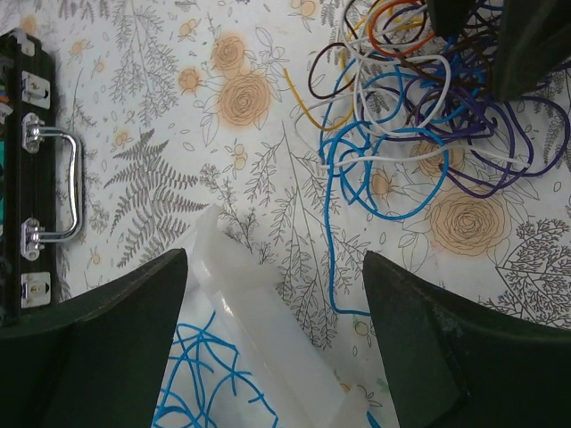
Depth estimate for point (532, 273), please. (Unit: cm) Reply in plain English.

The estimated depth of point (532, 273) from the camera is 18.3 cm.

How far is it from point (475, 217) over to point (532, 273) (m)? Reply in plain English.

The direct distance between point (475, 217) and point (532, 273) works out to 0.040 m.

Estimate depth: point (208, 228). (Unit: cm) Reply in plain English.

In this image, the depth of point (208, 228) is roughly 20.5 cm.

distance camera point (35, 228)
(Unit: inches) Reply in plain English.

Point (35, 228) is at a depth of 11.6 in.

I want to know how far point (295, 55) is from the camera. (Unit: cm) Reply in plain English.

From the lens, point (295, 55) is about 24.6 cm away.

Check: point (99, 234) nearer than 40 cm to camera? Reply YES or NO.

YES.

